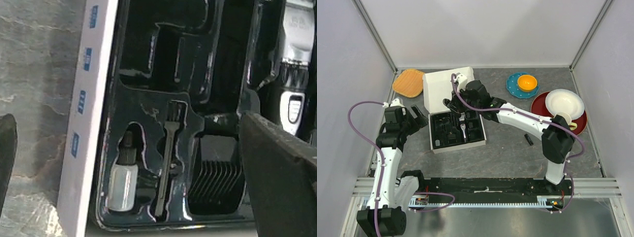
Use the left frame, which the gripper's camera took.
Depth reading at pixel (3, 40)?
27.3 centimetres

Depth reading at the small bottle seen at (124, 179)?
27.6 centimetres

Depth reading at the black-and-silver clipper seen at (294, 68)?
33.1 centimetres

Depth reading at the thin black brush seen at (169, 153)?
28.8 centimetres

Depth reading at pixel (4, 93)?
28.0 centimetres

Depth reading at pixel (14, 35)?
27.5 centimetres

